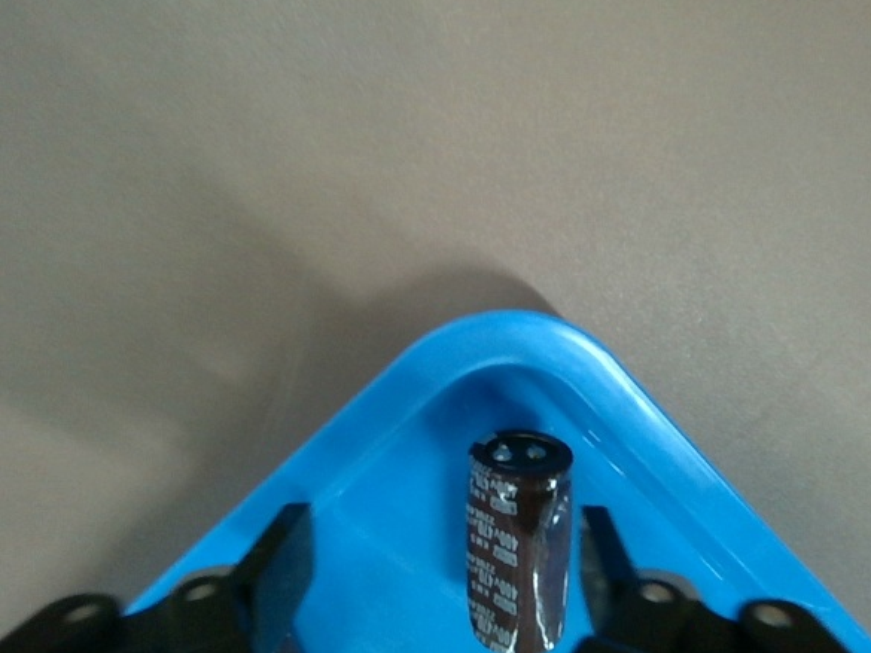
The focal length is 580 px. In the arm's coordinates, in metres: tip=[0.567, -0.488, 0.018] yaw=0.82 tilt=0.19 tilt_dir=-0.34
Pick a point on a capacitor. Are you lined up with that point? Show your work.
Capacitor: pixel (520, 554)
Where the gripper would land: (444, 512)
Gap right in the image ≈ 0.019 m
Gap up in the image ≈ 0.010 m (as if seen from straight overhead; perspective puts the point's pixel below the landing spot)
Image right, in the arm's axes = (cos(yaw), sin(yaw)) = (cos(0.82), sin(0.82)) = (0.682, 0.731)
Image up, in the arm's axes = (-sin(yaw), cos(yaw)) = (-0.731, 0.682)
Move = gap right * image right + gap up * image up = 0.019 * (0.682, 0.731) + 0.010 * (-0.731, 0.682) = (0.006, 0.021) m
Target = tip + move = (0.567, -0.488) + (0.006, 0.021) = (0.573, -0.467) m
Length of the move = sqrt(0.006^2 + 0.021^2) = 0.022 m
Lined up (within 0.02 m)? 0.022 >= 0.02, so no
